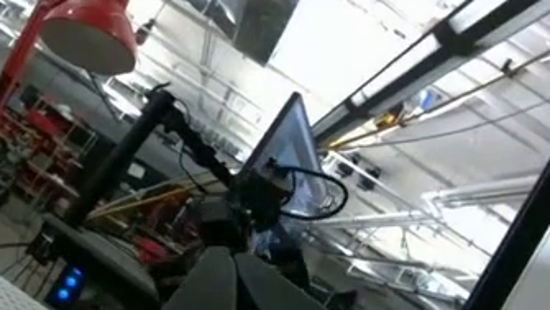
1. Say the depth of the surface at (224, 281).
0.09 m
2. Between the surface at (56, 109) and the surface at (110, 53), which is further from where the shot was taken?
the surface at (56, 109)
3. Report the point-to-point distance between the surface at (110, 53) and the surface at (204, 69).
3.99 m
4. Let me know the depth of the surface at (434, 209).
4.61 m
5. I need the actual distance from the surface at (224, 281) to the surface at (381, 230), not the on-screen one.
4.77 m
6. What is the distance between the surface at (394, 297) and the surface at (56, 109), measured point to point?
3.31 m
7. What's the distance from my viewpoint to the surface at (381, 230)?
4.73 m
